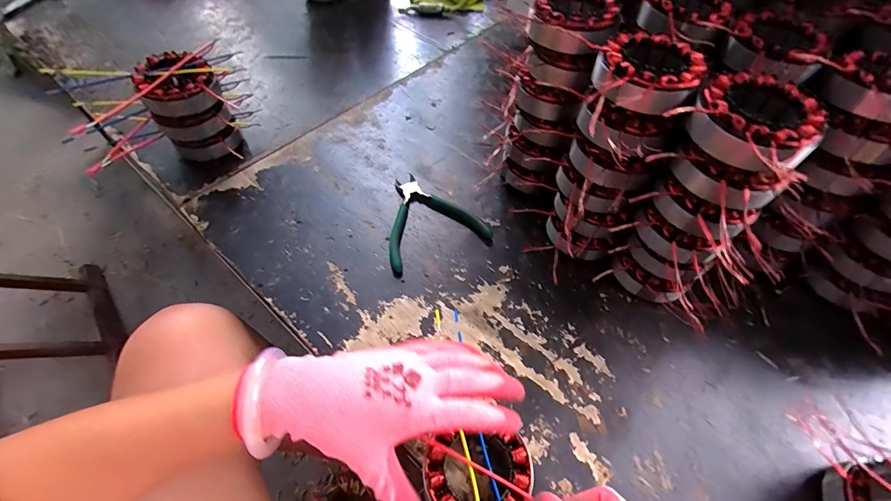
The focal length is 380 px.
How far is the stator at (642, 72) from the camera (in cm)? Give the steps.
Edge pixels: (591, 73), (706, 72)
Real size across the line of sight ≈ 10.2 cm
Size in the image = √((706 − 591)² + (73 − 72)²) = 115 px
Distance = focal length × real size / size in the image = 380 × 10.2 / 115 = 33.7 cm
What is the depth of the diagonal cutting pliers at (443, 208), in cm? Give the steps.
Edge pixels: (388, 237), (493, 237)
Real size across the line of sight ≈ 13.7 cm
Size in the image = 493 − 388 = 105 px
Distance = focal length × real size / size in the image = 380 × 13.7 / 105 = 49.6 cm
